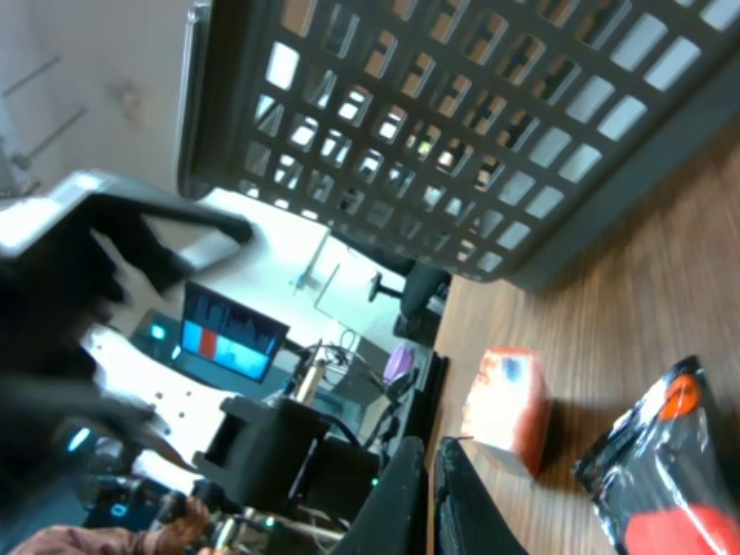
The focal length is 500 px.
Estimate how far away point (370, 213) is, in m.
0.356
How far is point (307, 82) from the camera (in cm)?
29.0
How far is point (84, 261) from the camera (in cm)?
23.4
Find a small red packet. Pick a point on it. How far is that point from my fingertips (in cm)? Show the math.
Where the fingertips would meet: pixel (428, 460), depth ≈ 9.5 cm
Small red packet: pixel (507, 403), depth ≈ 26.1 cm
Forward = object depth − fingertip depth = 26.1 − 9.5 = 16.6 cm
Right of the fingertips ≈ 4.1 cm
Down from the fingertips ≈ 3.1 cm
Total distance = √(forward² + right² + down²) = √(16.6² + 4.1² + 3.1²) = 17.4 cm
